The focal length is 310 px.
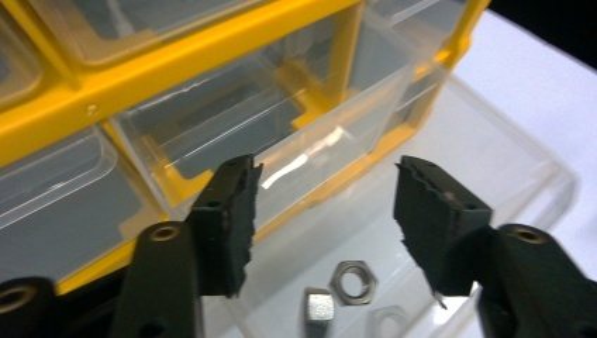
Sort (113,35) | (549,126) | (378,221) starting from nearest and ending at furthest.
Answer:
(113,35), (378,221), (549,126)

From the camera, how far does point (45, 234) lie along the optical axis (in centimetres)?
12.3

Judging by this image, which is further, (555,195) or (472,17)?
(555,195)

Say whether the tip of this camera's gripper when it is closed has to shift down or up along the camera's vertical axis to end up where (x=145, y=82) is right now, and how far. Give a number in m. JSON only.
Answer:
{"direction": "up", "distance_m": 0.036}

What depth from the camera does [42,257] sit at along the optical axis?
131mm

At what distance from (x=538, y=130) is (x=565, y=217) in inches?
4.41

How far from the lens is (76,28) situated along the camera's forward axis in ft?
0.280

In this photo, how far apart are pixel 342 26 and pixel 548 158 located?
1.069 feet

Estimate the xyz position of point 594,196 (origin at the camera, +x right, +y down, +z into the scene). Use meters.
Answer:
(0.313, 0.029, 0.321)

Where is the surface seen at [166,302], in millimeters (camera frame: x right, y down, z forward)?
(-23, 23, 53)

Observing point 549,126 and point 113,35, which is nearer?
point 113,35

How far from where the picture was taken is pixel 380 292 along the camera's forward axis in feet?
0.871

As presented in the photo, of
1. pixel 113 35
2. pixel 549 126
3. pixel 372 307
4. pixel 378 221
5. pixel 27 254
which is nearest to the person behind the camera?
pixel 113 35

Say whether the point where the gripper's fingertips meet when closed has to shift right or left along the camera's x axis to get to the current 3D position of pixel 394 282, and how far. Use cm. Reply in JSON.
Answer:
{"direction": "right", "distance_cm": 7.6}

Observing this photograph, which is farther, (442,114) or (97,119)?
(442,114)

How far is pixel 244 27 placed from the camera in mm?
112

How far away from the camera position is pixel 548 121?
0.371 m

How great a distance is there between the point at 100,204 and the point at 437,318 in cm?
26.3

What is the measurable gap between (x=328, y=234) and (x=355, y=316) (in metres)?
0.073

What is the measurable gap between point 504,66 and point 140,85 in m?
0.477

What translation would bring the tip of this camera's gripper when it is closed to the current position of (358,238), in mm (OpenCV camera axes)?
(47, 58, 175)

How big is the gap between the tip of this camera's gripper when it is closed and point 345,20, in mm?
91

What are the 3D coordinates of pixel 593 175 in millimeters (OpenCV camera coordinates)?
(324, 7, 334)

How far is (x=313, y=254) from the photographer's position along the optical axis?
27.9 centimetres

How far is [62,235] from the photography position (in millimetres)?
129

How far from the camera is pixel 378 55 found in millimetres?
153
